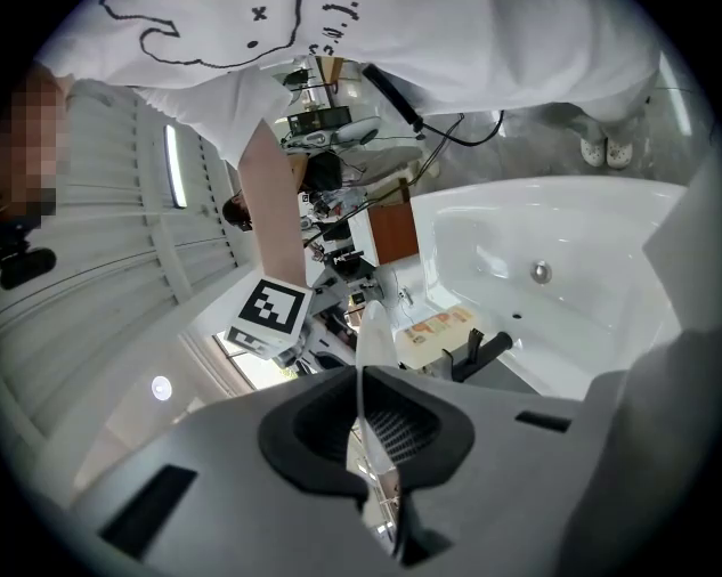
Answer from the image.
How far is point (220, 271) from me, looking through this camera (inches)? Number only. 96.5
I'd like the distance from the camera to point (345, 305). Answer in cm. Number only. 24.2
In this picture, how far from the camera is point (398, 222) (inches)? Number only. 45.0
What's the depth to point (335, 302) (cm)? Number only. 20.5
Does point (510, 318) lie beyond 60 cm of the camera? Nope.
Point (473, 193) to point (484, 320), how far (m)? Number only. 0.310
